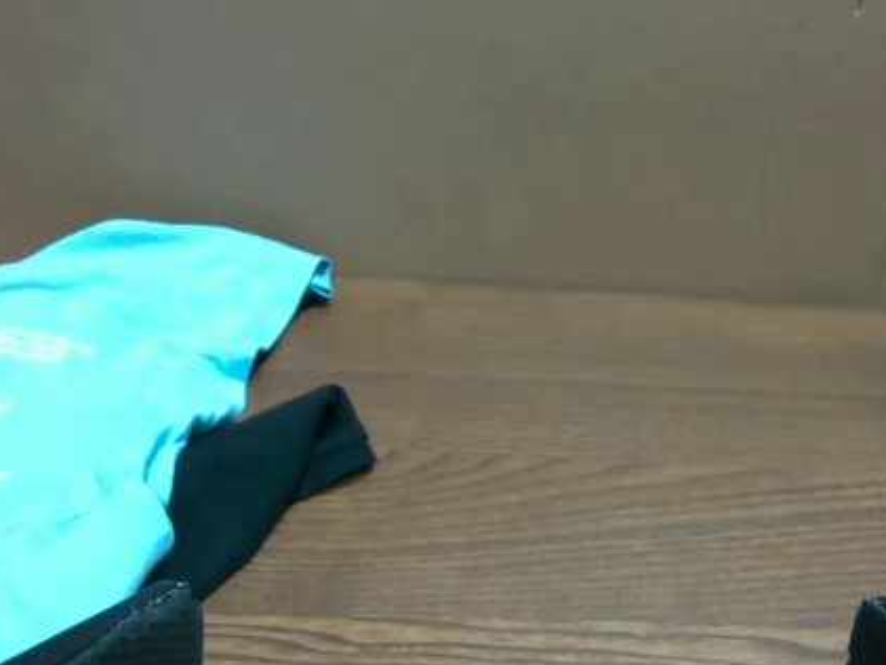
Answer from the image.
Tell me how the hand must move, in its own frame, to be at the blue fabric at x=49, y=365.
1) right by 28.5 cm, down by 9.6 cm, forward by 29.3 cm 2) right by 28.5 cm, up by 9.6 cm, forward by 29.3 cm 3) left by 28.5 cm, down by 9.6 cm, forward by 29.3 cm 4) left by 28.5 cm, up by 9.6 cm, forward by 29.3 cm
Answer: 3) left by 28.5 cm, down by 9.6 cm, forward by 29.3 cm
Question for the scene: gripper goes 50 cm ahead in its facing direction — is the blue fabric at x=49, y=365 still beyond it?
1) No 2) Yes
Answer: 1) No
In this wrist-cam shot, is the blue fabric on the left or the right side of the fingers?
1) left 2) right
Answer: 1) left
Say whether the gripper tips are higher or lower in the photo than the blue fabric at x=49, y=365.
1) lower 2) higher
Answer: 1) lower
